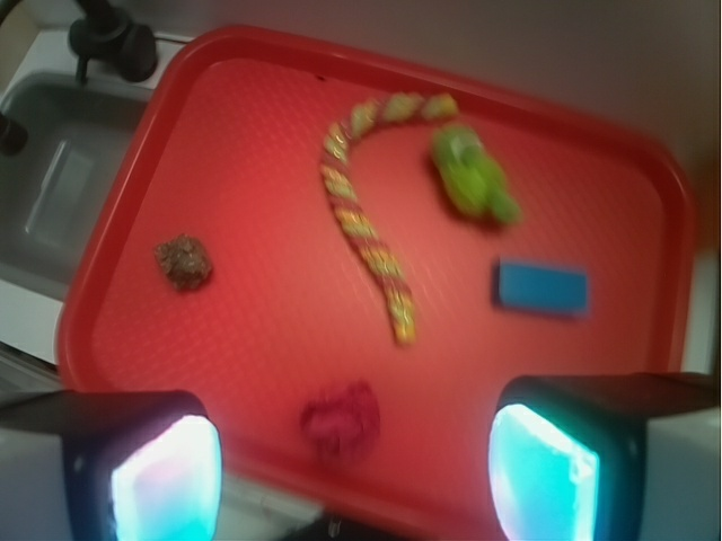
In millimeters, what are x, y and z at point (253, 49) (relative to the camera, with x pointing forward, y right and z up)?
(278, -69, 175)

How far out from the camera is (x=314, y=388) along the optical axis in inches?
9.43

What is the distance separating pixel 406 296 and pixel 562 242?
118mm

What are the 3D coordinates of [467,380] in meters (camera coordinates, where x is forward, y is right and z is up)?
(0.239, 0.081, -0.068)

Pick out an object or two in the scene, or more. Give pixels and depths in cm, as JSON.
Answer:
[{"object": "sink", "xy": [52, 182], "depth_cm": 28.5}, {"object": "rock", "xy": [184, 262], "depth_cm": 23.8}]

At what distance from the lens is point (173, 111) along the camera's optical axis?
27.3 centimetres

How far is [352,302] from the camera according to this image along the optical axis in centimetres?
24.9

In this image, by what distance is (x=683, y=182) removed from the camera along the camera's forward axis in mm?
248

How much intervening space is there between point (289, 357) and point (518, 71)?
25.4 centimetres

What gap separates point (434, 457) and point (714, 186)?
0.916ft

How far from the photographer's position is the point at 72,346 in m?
0.236

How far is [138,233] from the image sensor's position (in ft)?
0.861

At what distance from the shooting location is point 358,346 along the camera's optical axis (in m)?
0.244

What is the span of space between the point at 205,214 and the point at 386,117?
14.7cm

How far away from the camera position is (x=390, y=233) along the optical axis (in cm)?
25.5
